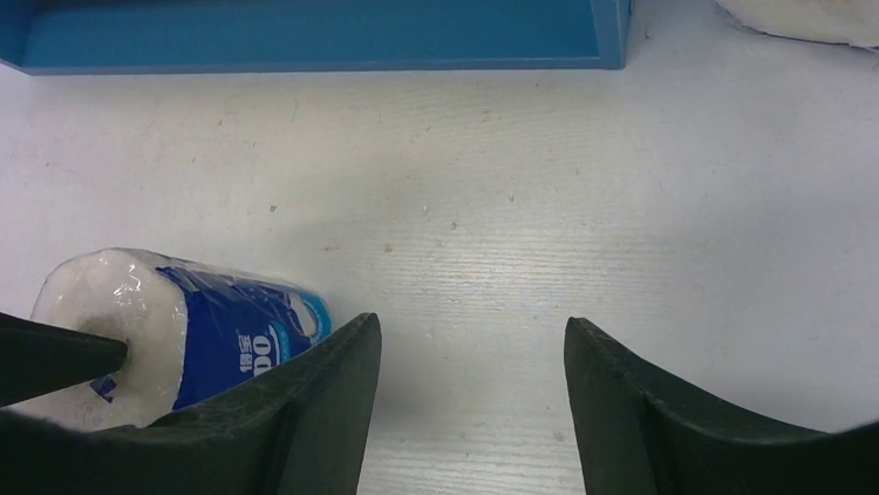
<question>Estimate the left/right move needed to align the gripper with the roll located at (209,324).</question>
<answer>Probably 115 mm left.</answer>
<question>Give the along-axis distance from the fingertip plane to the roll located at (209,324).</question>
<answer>Roughly 39 mm.</answer>
